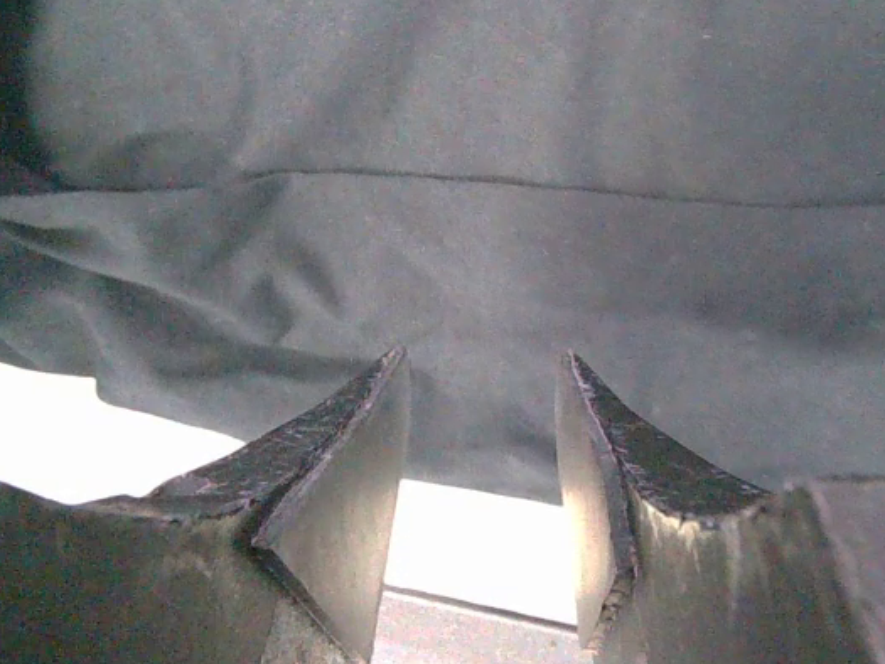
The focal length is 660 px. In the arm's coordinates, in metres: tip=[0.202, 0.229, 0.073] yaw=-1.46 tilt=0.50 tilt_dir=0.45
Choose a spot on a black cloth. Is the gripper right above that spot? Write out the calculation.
Black cloth: at (686, 137)
Going straight down, the gripper lands at: (526, 264)
Gap right in the picture ≈ 0.045 m
Gap up in the picture ≈ 0.041 m
Picture right, in the arm's axes = (cos(yaw), sin(yaw)) = (cos(-1.46), sin(-1.46)) = (0.111, -0.994)
Picture up, in the arm's axes = (-sin(yaw), cos(yaw)) = (0.994, 0.111)
Move = gap right · picture right + gap up · picture up = 0.045 · (0.111, -0.994) + 0.041 · (0.994, 0.111) = (0.046, -0.040) m
Goal = tip + move = (0.202, 0.229) + (0.046, -0.040) = (0.248, 0.189) m
Length of the move = √(0.046² + (-0.040)²) = 0.061 m
Lined up (within 0.02 m)? 0.061 ≥ 0.02, so no
